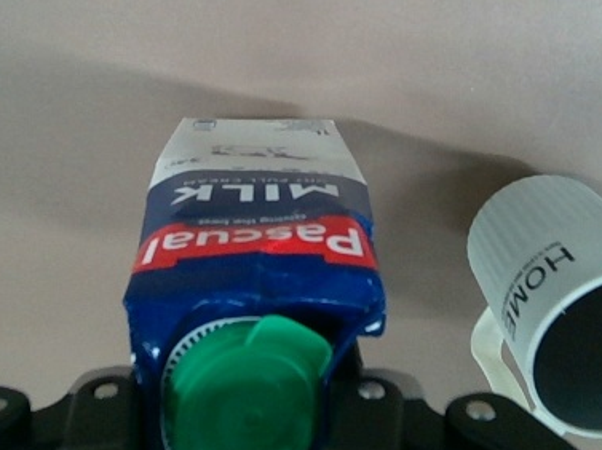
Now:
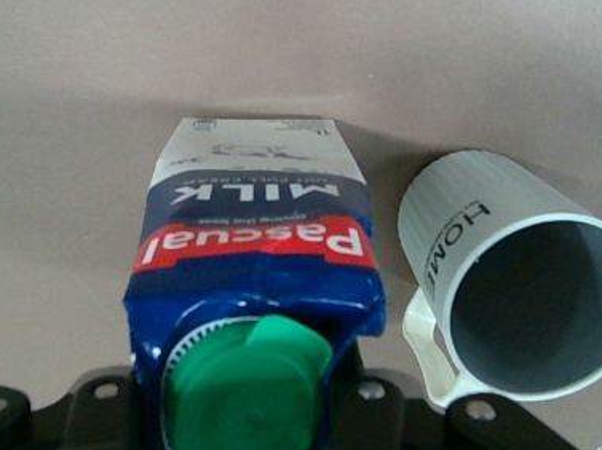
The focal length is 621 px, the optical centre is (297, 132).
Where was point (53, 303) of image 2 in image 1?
hidden
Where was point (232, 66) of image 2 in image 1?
[343, 72]
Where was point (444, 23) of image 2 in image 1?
[544, 43]
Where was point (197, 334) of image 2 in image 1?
moved
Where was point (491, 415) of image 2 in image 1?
on the gripper
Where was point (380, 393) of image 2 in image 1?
on the gripper
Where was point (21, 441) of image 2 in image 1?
on the gripper
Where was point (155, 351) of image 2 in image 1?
on the gripper
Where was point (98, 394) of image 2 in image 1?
on the gripper
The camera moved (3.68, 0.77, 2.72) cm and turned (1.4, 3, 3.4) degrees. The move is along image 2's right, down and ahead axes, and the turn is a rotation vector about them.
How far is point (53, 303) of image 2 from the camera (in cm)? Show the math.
Same point in image 1: hidden, so can't triangulate
Depth by eye ≈ 32.3 cm
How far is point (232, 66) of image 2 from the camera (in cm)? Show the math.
Same point in image 1: (343, 72)
Lens distortion: small
With the camera's turn undone = (343, 72) rotated by (-1.4, -3, -3.4) degrees = (307, 86)
Parallax in x = 307 - 232 = 75 px
Pixels from centre = 307 - 297 = 10 px
Depth = (focal length × move right - pixels from centre × move ahead) / parallax = (621 × 3.68 - 10 × 2.72) / 75 = (2285.28 - 27.2) / 75 = 2258.08 / 75 = 30.1 cm
